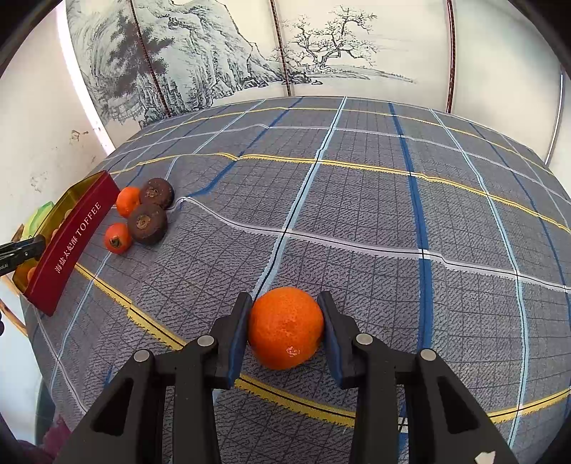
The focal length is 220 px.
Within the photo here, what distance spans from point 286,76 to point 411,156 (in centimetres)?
52.9

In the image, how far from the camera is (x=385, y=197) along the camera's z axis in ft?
0.59

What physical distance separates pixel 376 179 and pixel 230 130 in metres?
0.28

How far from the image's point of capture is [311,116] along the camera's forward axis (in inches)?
13.53

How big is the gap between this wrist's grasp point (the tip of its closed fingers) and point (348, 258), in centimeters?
5.2

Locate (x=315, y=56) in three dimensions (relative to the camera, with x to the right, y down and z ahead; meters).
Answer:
(0.089, -0.527, 0.454)

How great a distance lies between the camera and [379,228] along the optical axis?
158 mm

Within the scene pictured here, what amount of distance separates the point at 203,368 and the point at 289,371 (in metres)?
0.06

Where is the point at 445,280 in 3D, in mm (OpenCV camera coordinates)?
(111, 26, 120)

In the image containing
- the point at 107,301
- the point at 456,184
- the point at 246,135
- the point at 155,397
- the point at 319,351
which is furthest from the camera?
the point at 246,135

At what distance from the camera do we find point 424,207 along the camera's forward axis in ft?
0.54

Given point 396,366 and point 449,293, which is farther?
point 449,293

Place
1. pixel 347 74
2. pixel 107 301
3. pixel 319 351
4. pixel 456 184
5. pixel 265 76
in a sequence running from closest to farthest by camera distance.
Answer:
pixel 319 351
pixel 107 301
pixel 456 184
pixel 347 74
pixel 265 76

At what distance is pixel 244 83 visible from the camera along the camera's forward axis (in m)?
0.57

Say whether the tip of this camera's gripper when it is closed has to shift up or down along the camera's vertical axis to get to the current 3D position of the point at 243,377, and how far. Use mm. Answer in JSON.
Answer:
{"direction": "down", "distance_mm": 39}

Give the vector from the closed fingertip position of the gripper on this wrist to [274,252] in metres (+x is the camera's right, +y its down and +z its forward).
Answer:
(-0.008, -0.029, 0.030)

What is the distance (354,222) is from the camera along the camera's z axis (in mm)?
166

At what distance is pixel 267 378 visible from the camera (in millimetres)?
103

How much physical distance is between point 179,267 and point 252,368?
81mm

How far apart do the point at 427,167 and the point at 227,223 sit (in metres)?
0.23

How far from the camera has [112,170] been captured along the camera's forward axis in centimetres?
38.8

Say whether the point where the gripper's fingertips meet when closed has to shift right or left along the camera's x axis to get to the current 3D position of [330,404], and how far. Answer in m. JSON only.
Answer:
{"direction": "right", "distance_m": 0.023}

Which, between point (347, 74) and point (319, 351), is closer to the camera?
point (319, 351)

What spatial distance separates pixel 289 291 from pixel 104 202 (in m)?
0.32

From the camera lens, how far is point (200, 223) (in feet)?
0.55

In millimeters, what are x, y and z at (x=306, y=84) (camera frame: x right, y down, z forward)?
(67, -474, 536)

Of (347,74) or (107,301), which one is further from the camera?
(347,74)
